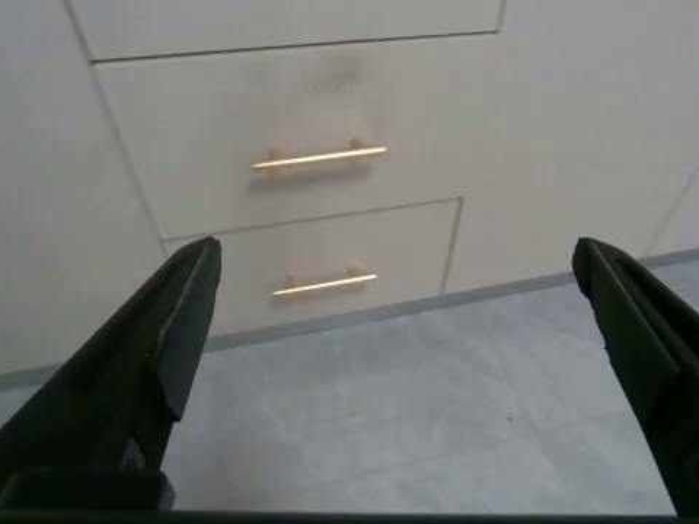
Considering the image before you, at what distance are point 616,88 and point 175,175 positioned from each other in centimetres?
57.6

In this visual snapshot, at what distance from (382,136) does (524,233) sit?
360mm

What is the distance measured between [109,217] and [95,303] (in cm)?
16.5

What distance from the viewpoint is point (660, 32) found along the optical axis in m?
0.569

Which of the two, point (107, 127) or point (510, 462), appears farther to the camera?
point (510, 462)

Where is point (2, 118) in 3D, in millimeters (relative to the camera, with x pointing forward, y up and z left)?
(460, 136, 329)

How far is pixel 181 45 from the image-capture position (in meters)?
0.449

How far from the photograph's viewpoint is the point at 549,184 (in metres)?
0.730

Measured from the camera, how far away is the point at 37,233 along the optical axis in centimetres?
56.7

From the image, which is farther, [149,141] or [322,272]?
[322,272]

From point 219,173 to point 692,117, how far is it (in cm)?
69.5

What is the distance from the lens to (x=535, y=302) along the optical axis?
2.930ft

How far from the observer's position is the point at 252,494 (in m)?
0.673

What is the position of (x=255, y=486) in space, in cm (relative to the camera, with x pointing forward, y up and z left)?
(67.8, -31.9, 13.2)

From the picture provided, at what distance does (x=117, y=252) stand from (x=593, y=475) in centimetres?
73.6

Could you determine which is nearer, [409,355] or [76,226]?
[76,226]

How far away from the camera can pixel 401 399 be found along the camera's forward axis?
76.0 centimetres

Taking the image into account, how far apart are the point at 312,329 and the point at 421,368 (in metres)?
0.202

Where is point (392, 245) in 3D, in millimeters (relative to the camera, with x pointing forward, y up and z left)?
(742, 26, -68)

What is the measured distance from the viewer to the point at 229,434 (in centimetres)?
72.7

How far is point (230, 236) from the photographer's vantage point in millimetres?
642
